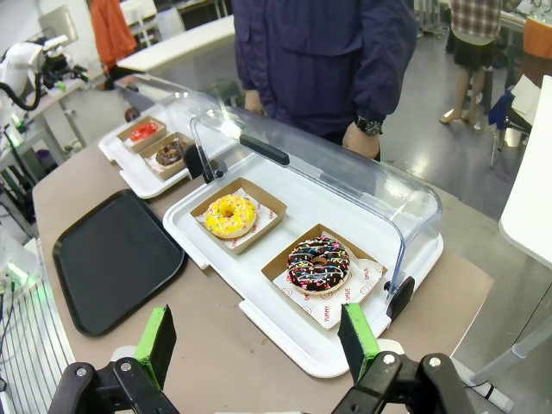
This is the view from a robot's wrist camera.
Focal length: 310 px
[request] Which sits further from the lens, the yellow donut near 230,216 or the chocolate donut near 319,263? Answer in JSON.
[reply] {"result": "yellow donut"}
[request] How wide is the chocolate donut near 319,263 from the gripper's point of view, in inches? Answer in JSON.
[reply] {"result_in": 3.6}
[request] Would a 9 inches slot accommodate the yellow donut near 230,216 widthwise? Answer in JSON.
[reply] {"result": true}
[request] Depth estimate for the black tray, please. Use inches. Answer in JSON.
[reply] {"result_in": 22.8}
